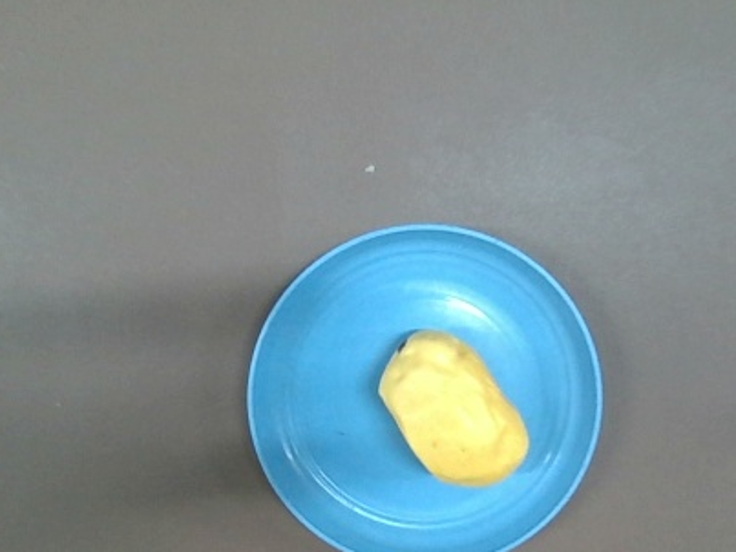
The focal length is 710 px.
Accounting for perspective, the smaller of the lumpy yellow potato and the plate @ (338,463) is the lumpy yellow potato.
The lumpy yellow potato, as compared with the plate @ (338,463), is found further to the right in the image.
